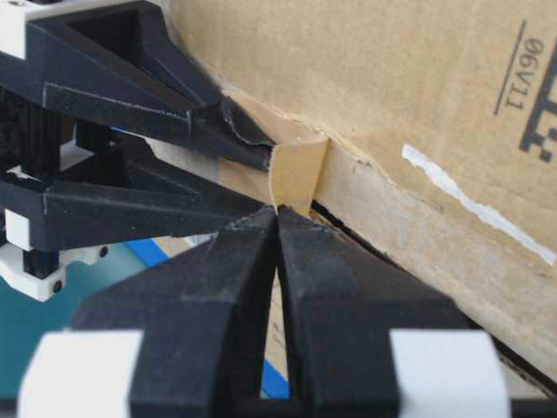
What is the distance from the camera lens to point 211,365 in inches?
2.48

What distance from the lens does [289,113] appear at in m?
0.165

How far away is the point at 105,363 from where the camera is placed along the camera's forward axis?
0.063 m

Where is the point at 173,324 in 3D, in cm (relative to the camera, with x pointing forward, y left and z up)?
(6.9, 1.2, -1.4)

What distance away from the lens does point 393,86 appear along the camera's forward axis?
12.9 centimetres

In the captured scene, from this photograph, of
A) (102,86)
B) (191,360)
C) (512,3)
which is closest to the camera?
(191,360)

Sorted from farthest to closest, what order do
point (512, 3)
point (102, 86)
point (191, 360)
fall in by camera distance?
point (102, 86) → point (512, 3) → point (191, 360)

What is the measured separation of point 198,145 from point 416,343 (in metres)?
0.101

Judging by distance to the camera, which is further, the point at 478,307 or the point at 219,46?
the point at 219,46

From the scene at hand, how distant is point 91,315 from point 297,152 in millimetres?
101

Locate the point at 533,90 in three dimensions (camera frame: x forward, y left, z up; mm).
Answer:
(102, -45, 21)

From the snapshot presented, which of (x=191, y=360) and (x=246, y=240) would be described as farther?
(x=246, y=240)

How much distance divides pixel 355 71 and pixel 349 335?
0.085 meters

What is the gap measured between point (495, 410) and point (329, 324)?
0.065 ft

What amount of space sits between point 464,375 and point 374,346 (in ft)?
0.033

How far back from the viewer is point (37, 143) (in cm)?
17.2

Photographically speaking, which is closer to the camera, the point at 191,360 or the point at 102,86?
the point at 191,360

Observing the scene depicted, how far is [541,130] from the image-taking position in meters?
0.103

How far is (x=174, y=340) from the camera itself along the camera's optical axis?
0.067 m

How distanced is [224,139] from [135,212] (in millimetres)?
35

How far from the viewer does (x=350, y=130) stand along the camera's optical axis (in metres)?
0.147

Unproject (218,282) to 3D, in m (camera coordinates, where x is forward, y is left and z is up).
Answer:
(0.082, 0.008, -0.010)

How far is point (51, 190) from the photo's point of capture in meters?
0.169
